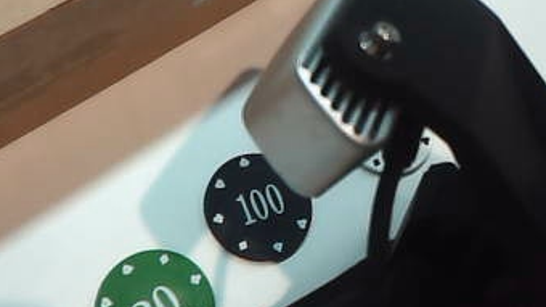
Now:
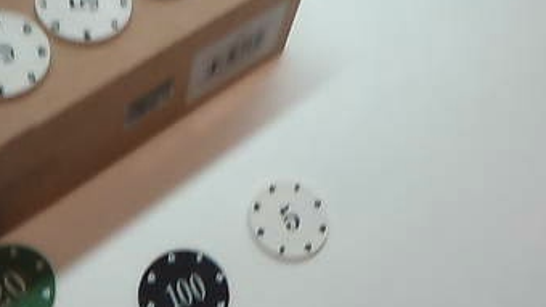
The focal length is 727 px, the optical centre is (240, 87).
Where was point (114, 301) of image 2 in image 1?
[176, 207]
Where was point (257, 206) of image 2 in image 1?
hidden
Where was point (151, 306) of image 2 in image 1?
[220, 216]
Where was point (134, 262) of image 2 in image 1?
[199, 164]
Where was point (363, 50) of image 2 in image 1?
out of view
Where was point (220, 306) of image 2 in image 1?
[301, 224]
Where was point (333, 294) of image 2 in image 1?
hidden
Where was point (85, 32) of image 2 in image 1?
out of view
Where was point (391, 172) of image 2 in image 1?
hidden
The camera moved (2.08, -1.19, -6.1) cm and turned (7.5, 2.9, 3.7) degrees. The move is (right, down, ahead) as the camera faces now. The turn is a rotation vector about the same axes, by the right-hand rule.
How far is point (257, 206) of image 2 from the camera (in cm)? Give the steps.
Match in image 1: hidden, so can't triangulate
Depth by eye ≈ 33.8 cm
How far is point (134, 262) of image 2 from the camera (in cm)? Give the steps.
Match in image 1: (199, 164)
Lens distortion: small
Corrected for the turn = (199, 164) rotated by (-7.5, -2.9, -3.7) degrees = (169, 266)
Disparity in x = 169 − 134 = 35 px
Pixels from centre = 169 − 240 = -71 px
Depth = (focal length × move right − pixels from centre × move ahead) ÷ disparity = (727 × 2.08 − (-71) × (-6.1)) ÷ 35 = (1512.16 − 433.1) ÷ 35 = 1079.06 ÷ 35 = 30.8 cm
